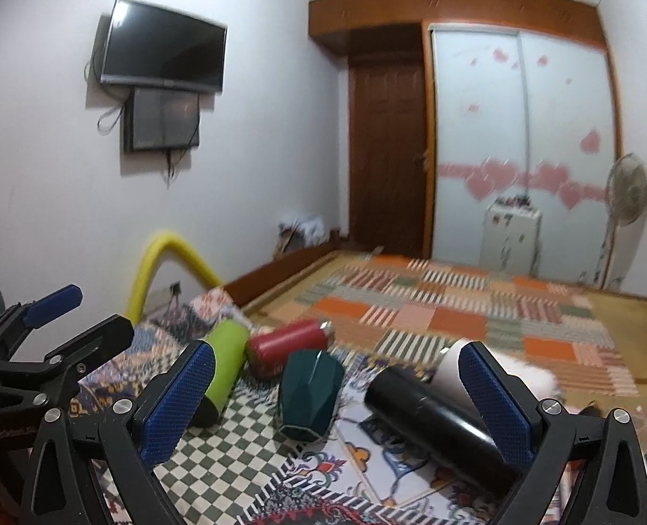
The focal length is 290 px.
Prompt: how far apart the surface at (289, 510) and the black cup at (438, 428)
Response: 15.1cm

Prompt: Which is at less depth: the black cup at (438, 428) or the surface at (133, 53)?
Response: Looks like the black cup at (438, 428).

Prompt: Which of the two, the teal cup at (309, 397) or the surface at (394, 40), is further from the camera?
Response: The surface at (394, 40) is the more distant one.

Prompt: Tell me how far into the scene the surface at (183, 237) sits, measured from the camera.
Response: Estimated at 137.9cm.

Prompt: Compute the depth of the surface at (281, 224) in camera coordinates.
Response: About 215.6cm from the camera.

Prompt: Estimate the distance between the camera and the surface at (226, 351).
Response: The depth is 34.8cm.

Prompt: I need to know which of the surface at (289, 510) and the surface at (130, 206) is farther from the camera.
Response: I think the surface at (130, 206).

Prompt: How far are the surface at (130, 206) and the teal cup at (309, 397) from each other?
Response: About 122.9cm apart.

